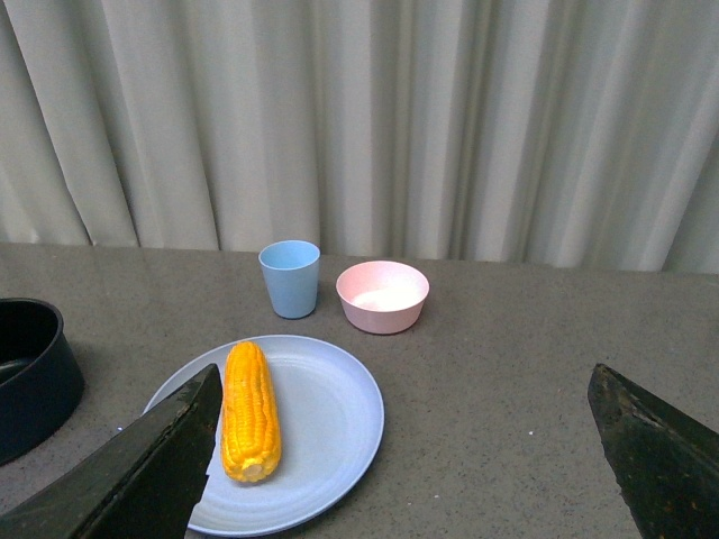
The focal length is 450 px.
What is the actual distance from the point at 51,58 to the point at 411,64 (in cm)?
49.1

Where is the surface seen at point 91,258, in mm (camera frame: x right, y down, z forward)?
(-450, -27, 744)

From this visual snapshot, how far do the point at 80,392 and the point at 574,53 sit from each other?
2.434 feet

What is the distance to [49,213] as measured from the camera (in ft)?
2.46

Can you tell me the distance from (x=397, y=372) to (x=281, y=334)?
159mm

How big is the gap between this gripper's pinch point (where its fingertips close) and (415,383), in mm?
404

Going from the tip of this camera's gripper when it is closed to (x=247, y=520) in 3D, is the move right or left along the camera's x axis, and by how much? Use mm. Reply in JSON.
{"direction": "left", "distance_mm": 95}

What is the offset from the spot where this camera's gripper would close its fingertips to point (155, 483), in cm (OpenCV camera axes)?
(-4.1, 1.2, -2.8)

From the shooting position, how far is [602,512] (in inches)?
14.16

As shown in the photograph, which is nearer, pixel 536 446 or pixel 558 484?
pixel 558 484

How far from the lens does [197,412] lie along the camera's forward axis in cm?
8.5

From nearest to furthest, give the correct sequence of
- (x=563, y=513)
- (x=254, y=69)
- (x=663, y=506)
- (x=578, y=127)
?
(x=663, y=506) → (x=563, y=513) → (x=254, y=69) → (x=578, y=127)

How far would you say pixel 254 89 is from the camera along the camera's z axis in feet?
2.01

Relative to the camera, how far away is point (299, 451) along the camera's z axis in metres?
0.40

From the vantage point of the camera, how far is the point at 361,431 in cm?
41.7

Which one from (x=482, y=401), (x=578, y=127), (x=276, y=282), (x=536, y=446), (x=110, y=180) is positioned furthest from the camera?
(x=110, y=180)

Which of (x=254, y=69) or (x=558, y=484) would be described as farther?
(x=254, y=69)

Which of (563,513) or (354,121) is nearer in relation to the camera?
(563,513)

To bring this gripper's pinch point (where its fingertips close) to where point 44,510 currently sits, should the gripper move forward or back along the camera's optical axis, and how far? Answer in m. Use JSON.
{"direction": "back", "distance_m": 0.040}

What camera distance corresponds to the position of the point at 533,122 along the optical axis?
627mm

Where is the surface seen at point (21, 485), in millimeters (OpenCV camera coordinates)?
(-296, 185, 388)

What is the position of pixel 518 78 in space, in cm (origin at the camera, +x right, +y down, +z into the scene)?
(21.4, -26.6, 59.9)

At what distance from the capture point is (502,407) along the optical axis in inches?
18.00

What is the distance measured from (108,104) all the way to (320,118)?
0.32m

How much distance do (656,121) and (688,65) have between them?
7.4cm

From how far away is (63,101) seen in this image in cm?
62.5

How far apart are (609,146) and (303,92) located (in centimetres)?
43.8
